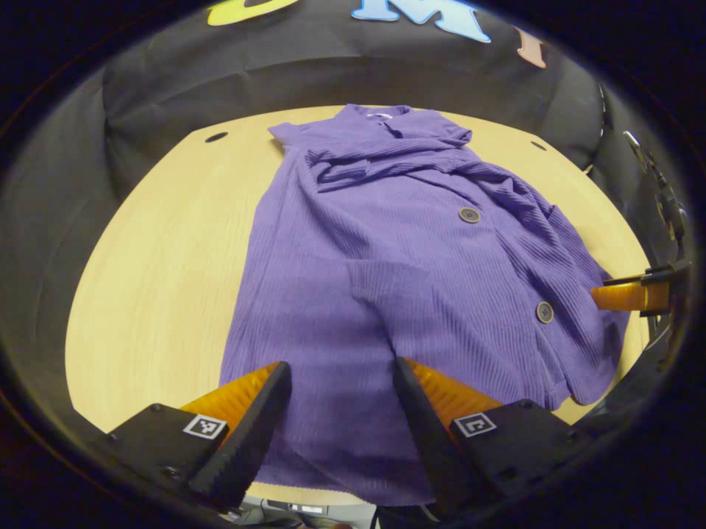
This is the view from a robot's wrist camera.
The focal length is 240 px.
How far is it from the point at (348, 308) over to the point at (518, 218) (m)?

0.228

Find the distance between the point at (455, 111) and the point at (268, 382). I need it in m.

0.809

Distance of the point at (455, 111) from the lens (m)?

0.514

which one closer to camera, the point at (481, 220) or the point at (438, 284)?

point at (438, 284)

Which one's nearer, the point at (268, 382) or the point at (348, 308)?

point at (268, 382)

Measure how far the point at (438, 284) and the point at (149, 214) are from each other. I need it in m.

0.404

